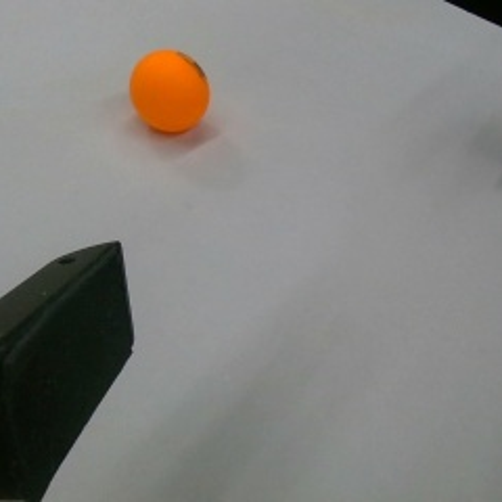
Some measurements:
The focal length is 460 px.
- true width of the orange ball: 4 centimeters
